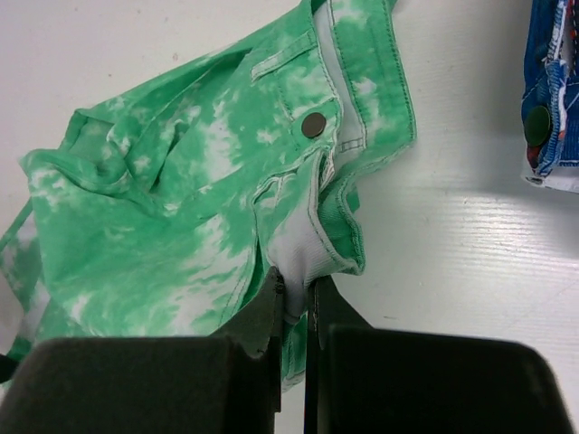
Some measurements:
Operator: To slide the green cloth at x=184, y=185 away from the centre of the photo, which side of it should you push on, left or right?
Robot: Right.
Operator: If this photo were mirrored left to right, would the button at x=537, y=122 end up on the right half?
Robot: No.
